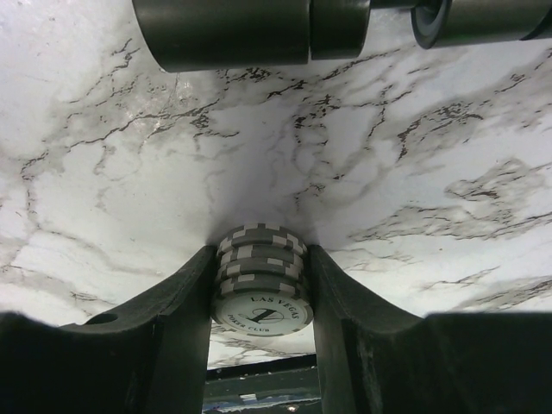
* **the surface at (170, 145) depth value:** 0.110 metres
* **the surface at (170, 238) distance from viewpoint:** 0.145 metres
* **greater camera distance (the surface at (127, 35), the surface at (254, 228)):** The surface at (254, 228)
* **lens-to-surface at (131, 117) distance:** 0.102 metres
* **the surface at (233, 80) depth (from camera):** 0.094 metres
